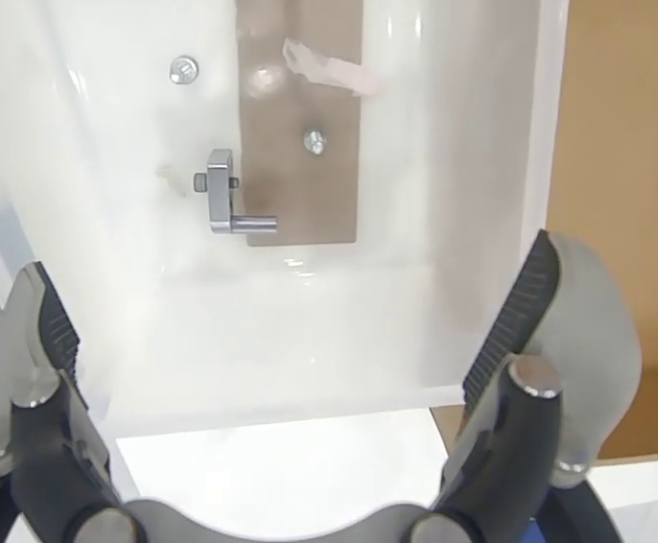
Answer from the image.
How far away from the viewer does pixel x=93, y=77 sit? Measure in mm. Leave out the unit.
200

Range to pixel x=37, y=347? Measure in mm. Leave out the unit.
88

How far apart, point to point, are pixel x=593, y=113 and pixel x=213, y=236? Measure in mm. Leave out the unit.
205

